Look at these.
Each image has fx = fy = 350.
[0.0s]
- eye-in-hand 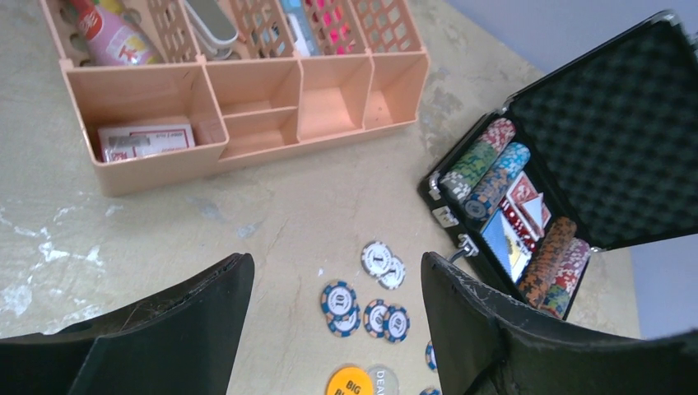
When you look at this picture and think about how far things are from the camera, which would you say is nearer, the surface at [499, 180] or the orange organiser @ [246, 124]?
That would be the orange organiser @ [246, 124].
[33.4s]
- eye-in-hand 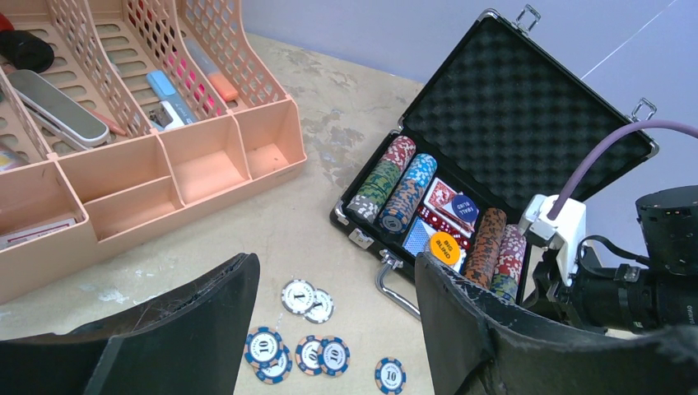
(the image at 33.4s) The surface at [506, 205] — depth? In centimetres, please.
58.5 cm.
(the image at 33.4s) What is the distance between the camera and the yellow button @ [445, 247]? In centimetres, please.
It's about 48.6 cm away.
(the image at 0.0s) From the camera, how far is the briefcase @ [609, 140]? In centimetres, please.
48.8 cm, roughly.
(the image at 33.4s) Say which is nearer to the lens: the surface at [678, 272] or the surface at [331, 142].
The closer one is the surface at [678, 272].
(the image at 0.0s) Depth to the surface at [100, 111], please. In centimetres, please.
Its depth is about 26.3 cm.
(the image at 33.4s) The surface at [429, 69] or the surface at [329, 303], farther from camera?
The surface at [429, 69] lies farther out.
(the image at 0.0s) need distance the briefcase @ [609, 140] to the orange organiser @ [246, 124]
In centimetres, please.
It comes to 48.4 cm.
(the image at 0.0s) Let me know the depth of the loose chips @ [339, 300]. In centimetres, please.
Its depth is about 36.2 cm.
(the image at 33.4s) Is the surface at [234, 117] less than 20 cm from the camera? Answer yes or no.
no
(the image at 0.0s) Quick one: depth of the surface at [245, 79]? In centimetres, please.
30.2 cm, roughly.
